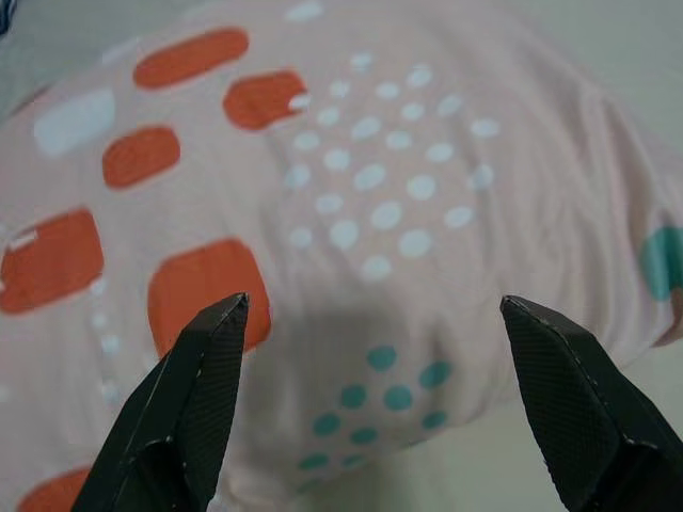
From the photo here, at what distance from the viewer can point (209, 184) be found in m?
0.216

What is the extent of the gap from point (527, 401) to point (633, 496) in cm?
3.1

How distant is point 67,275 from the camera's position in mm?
207

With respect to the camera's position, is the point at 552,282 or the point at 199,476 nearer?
the point at 199,476

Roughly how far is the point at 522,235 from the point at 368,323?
0.275ft

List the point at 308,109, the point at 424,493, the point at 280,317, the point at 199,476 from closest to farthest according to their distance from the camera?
1. the point at 199,476
2. the point at 280,317
3. the point at 308,109
4. the point at 424,493

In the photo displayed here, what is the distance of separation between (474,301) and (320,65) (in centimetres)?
15.2

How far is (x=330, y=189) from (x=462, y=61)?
103 mm

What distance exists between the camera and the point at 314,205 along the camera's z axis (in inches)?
8.16

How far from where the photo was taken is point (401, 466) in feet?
0.869

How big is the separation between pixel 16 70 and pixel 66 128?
0.450m

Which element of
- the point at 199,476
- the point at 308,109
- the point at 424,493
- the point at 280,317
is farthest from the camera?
the point at 424,493

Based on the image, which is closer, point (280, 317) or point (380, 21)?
point (280, 317)

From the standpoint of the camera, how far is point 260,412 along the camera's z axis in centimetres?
19.6

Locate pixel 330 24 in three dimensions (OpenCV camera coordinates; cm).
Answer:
(-0.7, -13.4, 26.0)

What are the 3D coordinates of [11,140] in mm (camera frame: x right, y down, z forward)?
(-203, -65, 263)

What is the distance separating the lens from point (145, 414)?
0.067 meters

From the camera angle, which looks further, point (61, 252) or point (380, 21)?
point (380, 21)

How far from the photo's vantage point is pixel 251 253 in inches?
7.97

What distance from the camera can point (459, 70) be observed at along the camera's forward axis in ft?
0.745

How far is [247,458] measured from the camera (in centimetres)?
19.8

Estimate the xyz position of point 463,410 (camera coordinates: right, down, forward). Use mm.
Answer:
(63, 84, 219)

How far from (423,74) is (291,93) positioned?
0.233 feet
